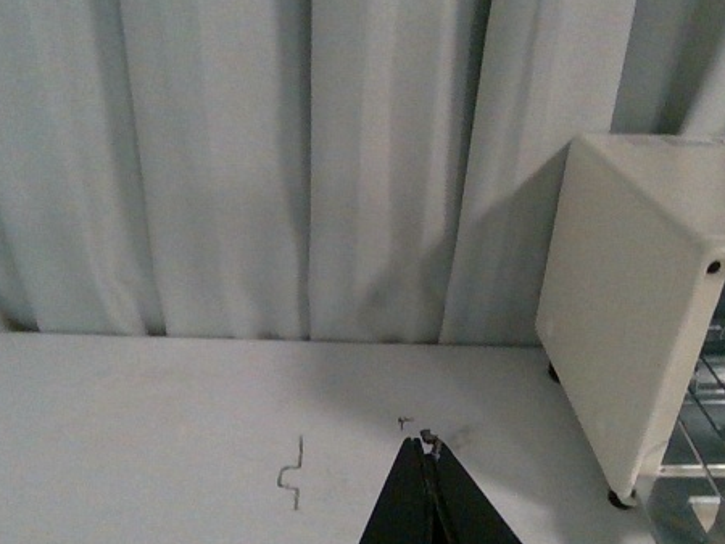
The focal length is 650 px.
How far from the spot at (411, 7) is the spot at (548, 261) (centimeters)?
21.9
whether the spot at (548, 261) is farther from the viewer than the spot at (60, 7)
Yes
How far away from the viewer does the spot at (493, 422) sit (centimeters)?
49.8
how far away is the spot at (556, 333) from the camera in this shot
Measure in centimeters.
49.8
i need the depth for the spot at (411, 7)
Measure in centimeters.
43.2
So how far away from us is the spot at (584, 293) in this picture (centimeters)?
44.9
